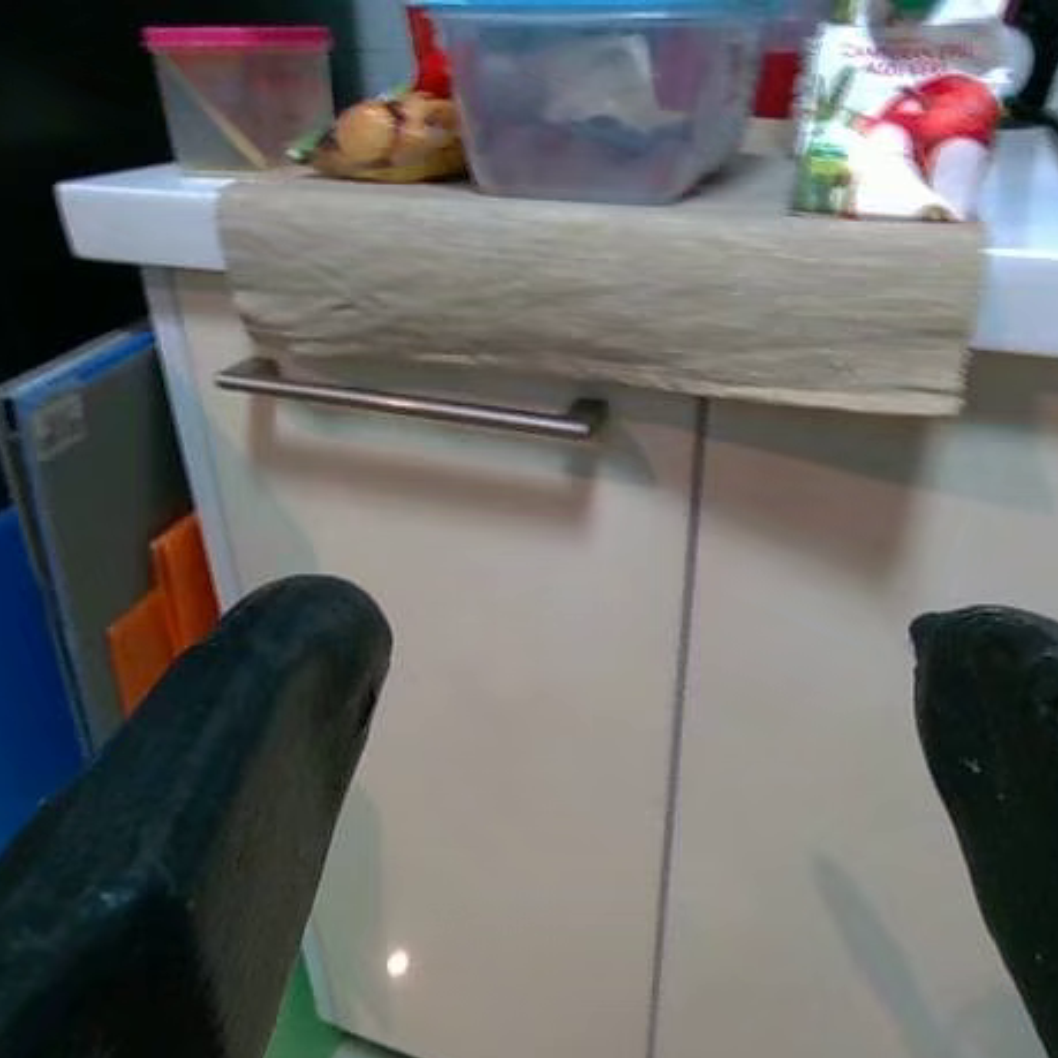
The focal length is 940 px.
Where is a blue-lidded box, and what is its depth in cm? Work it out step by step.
Pixel: (605, 102)
Edge pixels: (459, 101), (750, 101)
Size in the image = 750 - 459 = 291 px
True size ≈ 12.9 cm
Depth = focal length * true size / size in the image = 940 * 12.9 / 291 = 41.7 cm
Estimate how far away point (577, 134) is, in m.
0.396
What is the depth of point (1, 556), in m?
0.491
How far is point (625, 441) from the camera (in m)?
0.437
